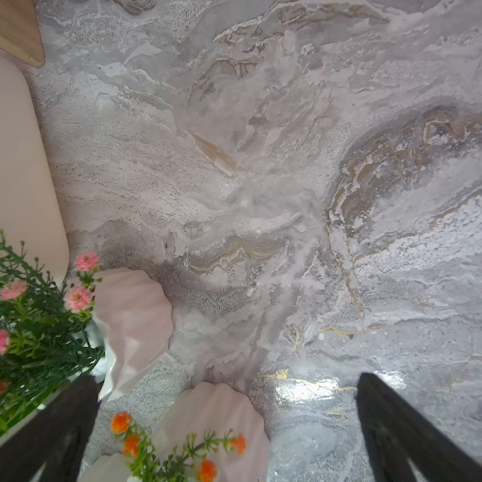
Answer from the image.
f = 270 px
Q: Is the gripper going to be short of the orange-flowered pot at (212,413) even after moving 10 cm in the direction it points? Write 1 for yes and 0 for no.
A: 0
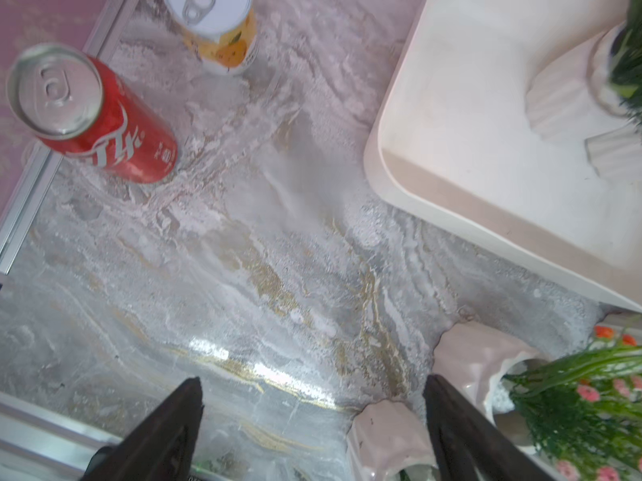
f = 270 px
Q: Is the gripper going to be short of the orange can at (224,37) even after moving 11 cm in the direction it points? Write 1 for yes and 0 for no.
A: 1
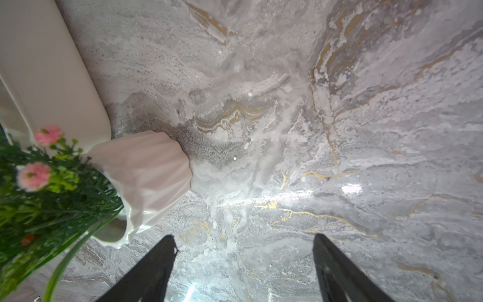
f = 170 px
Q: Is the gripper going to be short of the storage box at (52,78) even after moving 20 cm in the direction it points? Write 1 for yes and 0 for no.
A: 0
